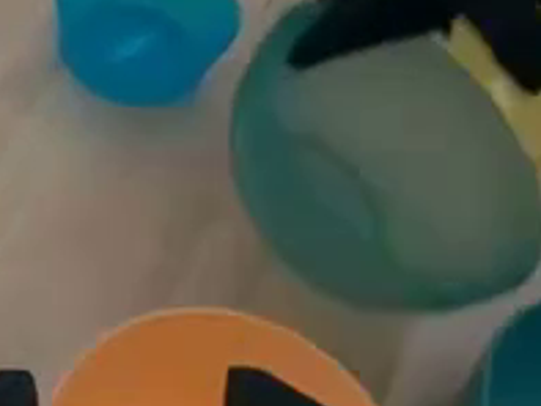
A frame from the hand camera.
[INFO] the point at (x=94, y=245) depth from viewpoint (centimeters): 50.4
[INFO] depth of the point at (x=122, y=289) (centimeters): 49.4
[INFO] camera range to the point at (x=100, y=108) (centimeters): 56.4
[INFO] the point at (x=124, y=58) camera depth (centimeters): 59.1
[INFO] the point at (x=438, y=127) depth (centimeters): 49.4
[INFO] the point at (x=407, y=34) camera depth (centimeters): 48.1
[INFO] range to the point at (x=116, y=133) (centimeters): 55.8
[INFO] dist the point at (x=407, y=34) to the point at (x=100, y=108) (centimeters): 19.4
